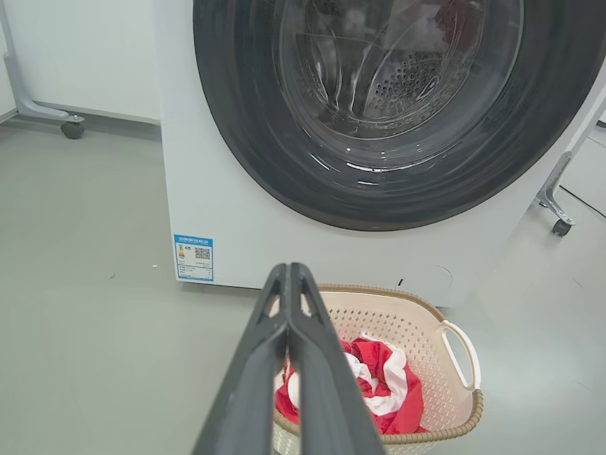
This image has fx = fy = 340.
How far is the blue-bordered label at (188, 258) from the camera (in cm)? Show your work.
Actual span ≈ 7.2 cm
Edges: (175, 258), (213, 258)
Span in the image = 213 - 175 = 38 px
Distance from the camera = focal length × actual span / span in the image = 340 × 7.2 / 38 = 64.4 cm
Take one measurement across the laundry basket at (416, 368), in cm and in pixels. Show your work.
Actual span ≈ 22.4 cm
Edges: (384, 290), (446, 439)
Span in the image = √((446 - 384)² + (439 - 290)²) = 161 px
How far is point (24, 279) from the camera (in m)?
0.642
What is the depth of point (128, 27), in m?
1.023
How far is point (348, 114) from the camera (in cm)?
50.8
